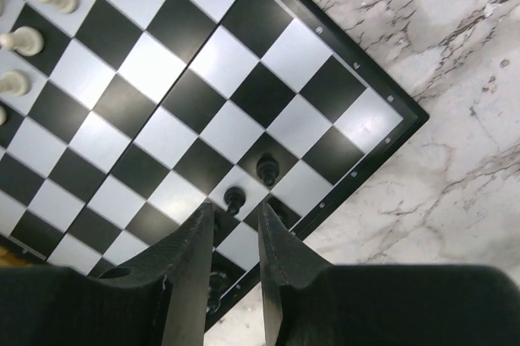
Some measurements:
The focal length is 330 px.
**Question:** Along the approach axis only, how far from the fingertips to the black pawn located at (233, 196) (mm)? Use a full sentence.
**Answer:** For the fingertips to be even with the black pawn located at (233, 196), the arm must advance 51 mm.

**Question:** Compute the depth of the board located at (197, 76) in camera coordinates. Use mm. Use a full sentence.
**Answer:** From the lens, the board is about 207 mm away.

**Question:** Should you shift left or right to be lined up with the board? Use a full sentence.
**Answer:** Measured against the claw, the board lies left.

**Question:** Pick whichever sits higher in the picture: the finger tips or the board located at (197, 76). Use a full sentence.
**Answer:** In the picture, the board located at (197, 76) appears higher than the finger tips.

